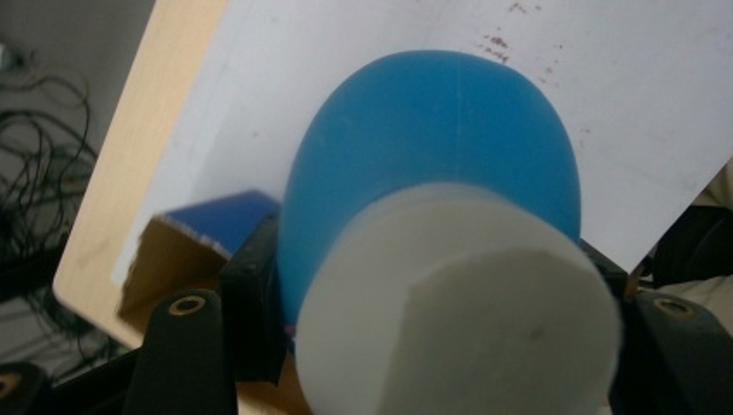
distance from camera to the spot at (235, 142): 43.1 cm
Euclidean the spot at (235, 142)–the spot at (583, 234): 40.1 cm
the spot at (583, 234) depth (from camera): 40.7 cm
the spot at (694, 234) / the spot at (92, 134) distance: 188.6 cm
depth at the spot at (706, 242): 50.7 cm
viewer distance to the spot at (92, 134): 151.0 cm
lens-to-spot at (178, 279) distance: 34.8 cm
